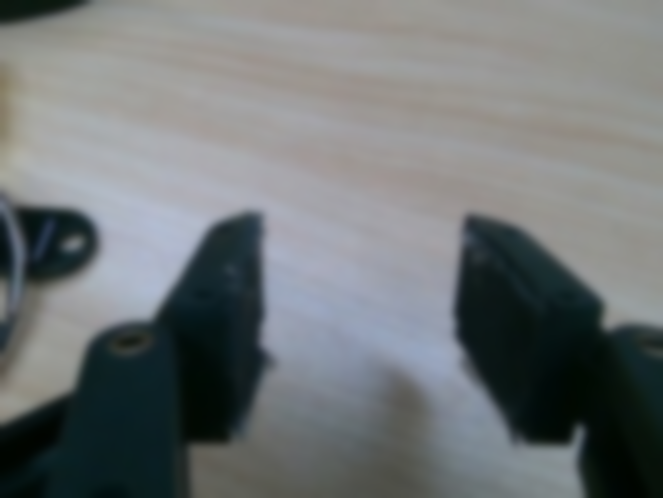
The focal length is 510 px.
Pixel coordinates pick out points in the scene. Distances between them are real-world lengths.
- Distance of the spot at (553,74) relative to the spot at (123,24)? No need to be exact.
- 0.16 meters
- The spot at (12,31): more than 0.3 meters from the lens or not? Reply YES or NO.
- NO
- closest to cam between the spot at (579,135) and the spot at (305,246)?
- the spot at (305,246)
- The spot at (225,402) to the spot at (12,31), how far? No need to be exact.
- 0.17 meters
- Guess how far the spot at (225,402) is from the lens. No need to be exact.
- 0.08 meters
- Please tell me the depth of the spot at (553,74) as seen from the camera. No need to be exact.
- 0.19 meters
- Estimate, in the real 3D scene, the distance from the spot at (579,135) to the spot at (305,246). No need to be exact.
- 0.11 meters
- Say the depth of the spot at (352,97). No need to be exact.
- 0.17 meters
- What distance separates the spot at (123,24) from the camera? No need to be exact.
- 0.18 meters
